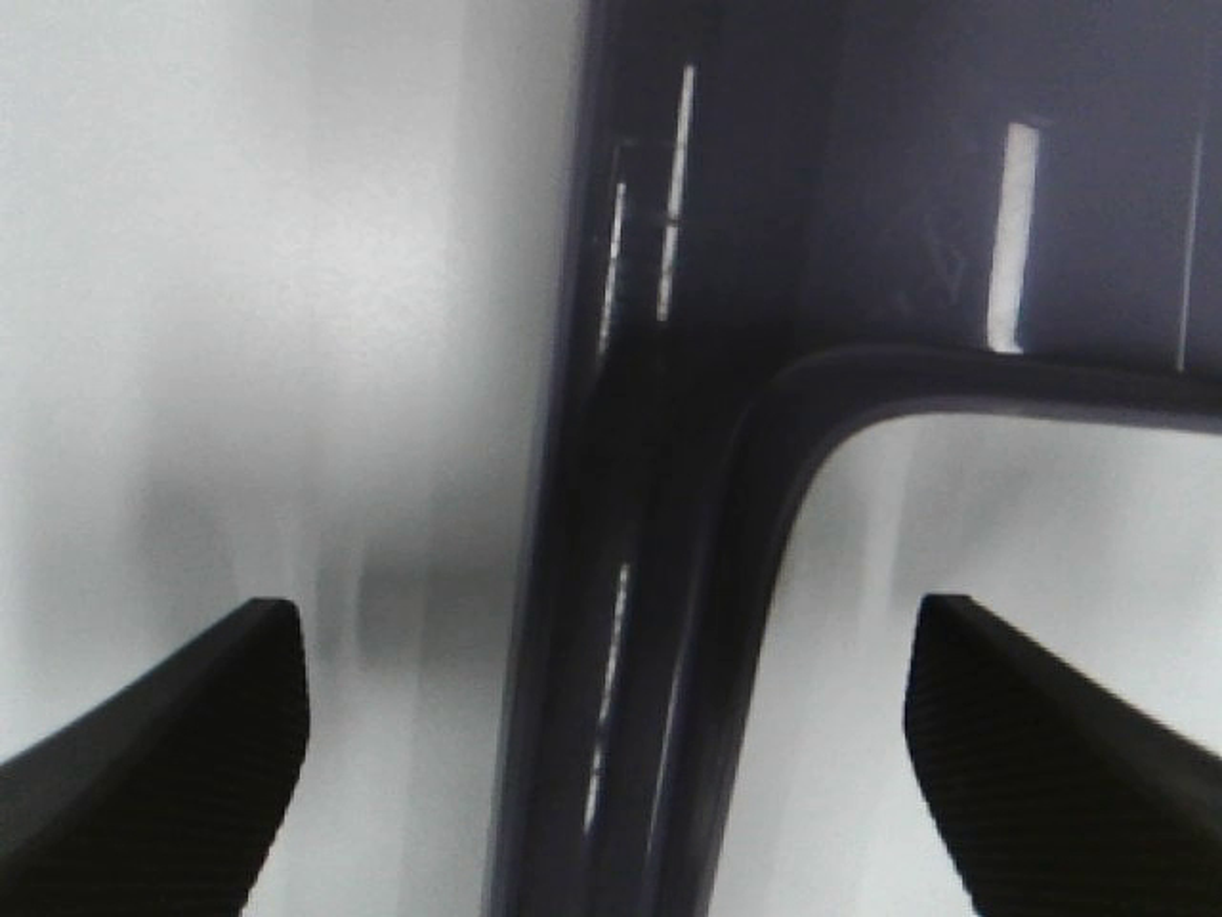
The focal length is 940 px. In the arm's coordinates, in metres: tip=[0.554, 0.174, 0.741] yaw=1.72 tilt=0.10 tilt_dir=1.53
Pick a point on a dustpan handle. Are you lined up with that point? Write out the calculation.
Dustpan handle: pixel (632, 574)
Where the gripper would land: (584, 536)
Error right in the image ≈ 0.008 m
Error up in the image ≈ -0.007 m
Image right, in the arm's axes = (cos(yaw), sin(yaw)) = (cos(1.72), sin(1.72)) = (-0.149, 0.989)
Image up, in the arm's axes = (-sin(yaw), cos(yaw)) = (-0.989, -0.149)
Move = error right · image right + error up · image up = 0.008 · (-0.149, 0.989) + (-0.007) · (-0.989, -0.149) = (0.006, 0.009) m
Goal = tip + move = (0.554, 0.174) + (0.006, 0.009) = (0.560, 0.183) m
Distance to move = √(0.006² + 0.009²) = 0.011 m
Lined up (within 0.02 m)? 0.011 < 0.02, so yes
